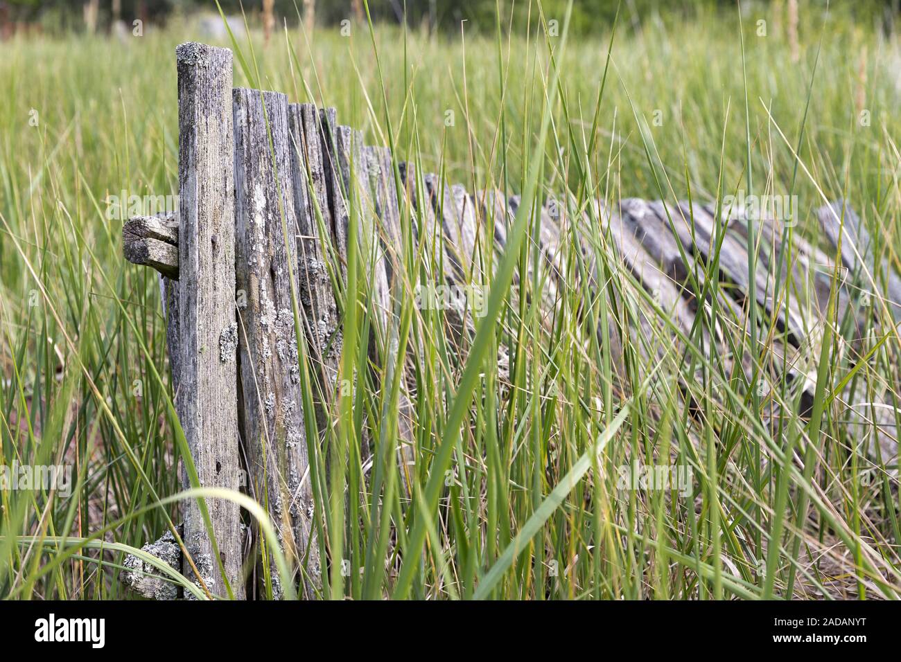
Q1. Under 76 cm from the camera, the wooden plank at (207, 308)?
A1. No

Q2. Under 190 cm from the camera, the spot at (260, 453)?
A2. Yes

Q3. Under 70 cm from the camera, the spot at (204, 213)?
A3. No

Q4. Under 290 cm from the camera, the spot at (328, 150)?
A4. Yes

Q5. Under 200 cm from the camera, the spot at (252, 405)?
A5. Yes

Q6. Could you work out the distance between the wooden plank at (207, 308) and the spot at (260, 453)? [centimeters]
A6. Best guess: 22.1 cm.

